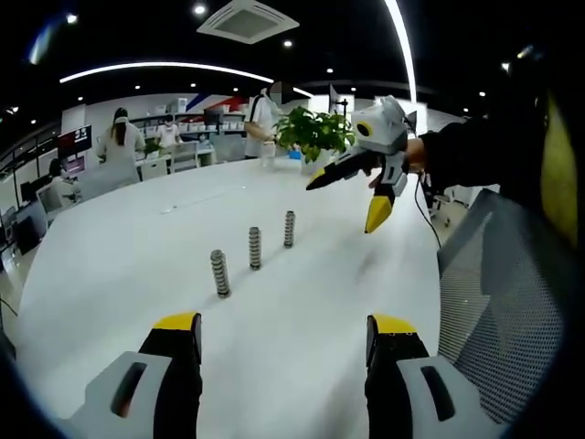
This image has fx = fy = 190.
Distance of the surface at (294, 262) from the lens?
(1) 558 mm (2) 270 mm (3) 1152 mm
(2)
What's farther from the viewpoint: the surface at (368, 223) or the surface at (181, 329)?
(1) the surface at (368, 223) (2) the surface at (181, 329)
(1)
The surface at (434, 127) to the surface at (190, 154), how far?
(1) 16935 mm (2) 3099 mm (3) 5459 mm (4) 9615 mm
(3)
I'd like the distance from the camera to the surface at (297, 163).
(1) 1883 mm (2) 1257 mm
(2)
